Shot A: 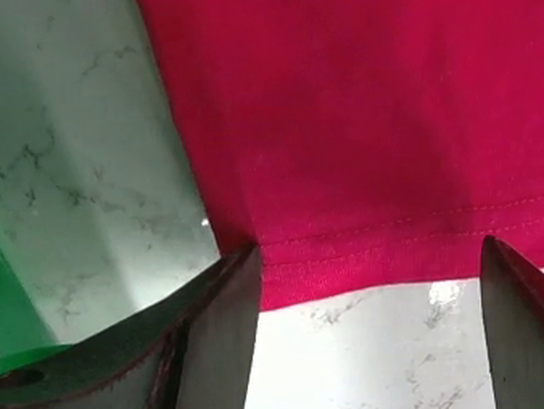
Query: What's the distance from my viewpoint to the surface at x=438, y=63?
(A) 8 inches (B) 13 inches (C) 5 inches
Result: (C)
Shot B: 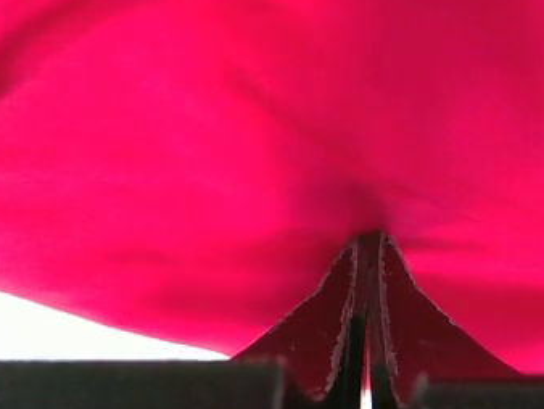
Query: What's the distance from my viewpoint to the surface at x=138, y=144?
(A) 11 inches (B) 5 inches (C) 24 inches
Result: (B)
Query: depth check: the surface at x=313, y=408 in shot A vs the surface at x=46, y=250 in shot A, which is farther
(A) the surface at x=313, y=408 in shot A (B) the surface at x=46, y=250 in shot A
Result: (A)
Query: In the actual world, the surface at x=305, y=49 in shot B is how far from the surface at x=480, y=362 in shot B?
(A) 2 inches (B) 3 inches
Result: (B)
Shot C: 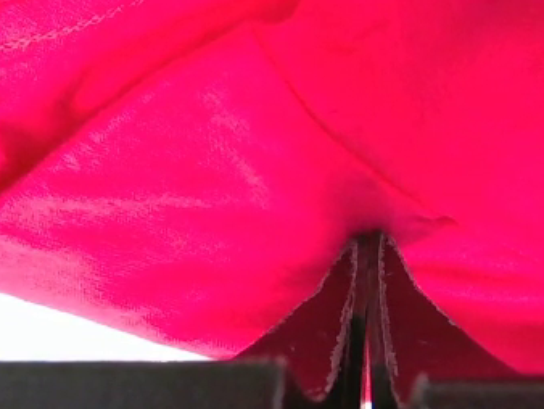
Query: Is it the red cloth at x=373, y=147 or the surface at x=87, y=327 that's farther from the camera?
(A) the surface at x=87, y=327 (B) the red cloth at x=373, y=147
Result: (A)
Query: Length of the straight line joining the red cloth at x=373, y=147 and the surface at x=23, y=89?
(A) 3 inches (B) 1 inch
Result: (A)
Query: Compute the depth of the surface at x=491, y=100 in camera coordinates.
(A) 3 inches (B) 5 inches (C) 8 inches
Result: (B)
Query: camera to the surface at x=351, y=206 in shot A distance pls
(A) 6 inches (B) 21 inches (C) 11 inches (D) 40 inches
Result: (A)
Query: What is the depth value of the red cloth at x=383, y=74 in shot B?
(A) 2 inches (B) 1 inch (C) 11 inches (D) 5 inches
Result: (D)
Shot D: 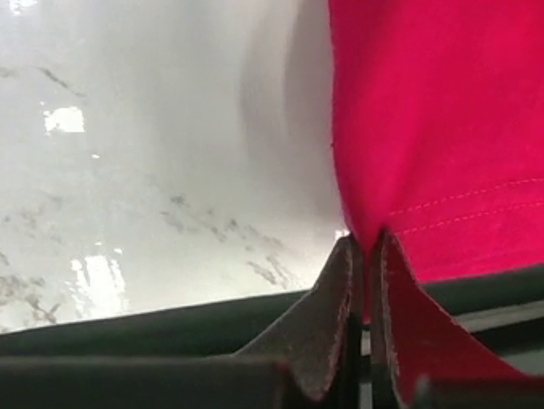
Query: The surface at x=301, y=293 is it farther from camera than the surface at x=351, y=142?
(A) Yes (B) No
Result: (A)
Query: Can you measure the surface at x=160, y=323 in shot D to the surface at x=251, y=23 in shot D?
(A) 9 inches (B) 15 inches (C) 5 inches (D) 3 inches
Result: (D)
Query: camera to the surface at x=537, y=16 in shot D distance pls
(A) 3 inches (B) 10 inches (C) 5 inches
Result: (C)
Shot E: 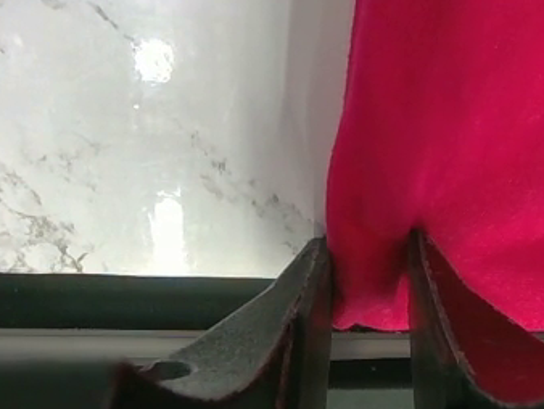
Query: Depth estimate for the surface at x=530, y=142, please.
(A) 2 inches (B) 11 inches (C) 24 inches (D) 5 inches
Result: (D)
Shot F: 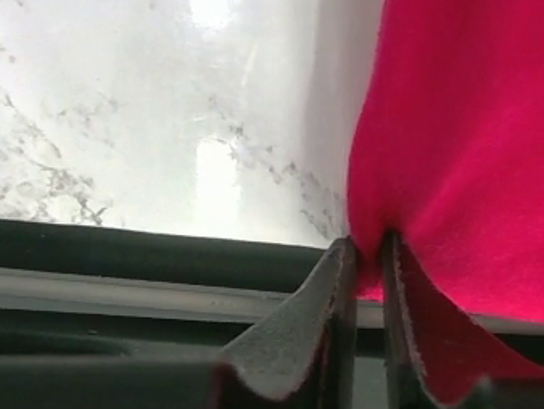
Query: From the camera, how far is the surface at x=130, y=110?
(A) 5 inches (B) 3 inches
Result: (A)
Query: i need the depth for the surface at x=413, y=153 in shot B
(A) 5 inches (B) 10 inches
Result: (A)
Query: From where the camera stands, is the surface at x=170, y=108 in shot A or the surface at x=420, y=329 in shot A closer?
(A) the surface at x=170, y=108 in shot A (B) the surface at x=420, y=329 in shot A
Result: (A)
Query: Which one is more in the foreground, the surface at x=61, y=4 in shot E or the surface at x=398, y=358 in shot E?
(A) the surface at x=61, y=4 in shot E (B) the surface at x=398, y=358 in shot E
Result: (A)
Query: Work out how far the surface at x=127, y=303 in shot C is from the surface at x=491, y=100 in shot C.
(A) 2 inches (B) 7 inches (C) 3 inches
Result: (C)
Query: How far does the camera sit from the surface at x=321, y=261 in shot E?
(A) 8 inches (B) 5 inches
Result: (B)
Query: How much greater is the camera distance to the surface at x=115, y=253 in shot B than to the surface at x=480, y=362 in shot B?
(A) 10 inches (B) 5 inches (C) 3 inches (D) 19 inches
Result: (C)
